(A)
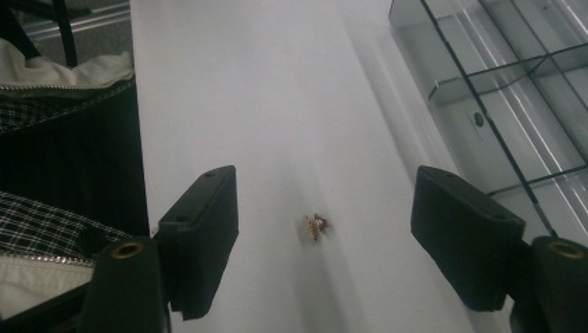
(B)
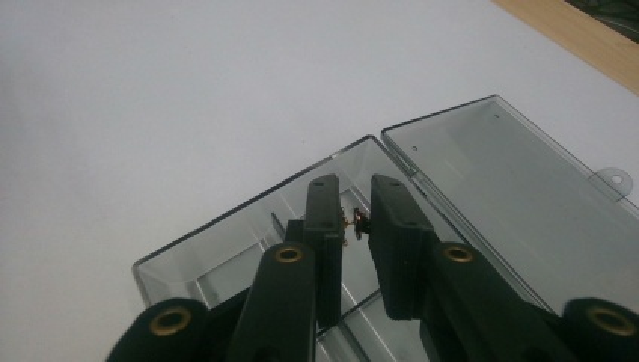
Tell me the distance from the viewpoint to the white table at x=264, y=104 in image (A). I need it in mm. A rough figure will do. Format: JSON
{"result_mm": 182}
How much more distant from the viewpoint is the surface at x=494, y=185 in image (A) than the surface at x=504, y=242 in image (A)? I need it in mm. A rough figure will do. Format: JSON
{"result_mm": 69}
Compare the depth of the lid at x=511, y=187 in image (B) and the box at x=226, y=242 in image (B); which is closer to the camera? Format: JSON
{"result": "box"}
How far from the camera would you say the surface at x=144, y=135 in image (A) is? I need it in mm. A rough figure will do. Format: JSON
{"result_mm": 177}
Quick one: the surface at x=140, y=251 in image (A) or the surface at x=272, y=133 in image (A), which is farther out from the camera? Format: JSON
{"result": "surface at x=272, y=133 in image (A)"}
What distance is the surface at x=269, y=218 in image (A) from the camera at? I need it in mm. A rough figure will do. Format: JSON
{"result_mm": 158}
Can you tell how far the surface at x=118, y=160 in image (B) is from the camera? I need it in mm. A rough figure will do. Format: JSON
{"result_mm": 211}
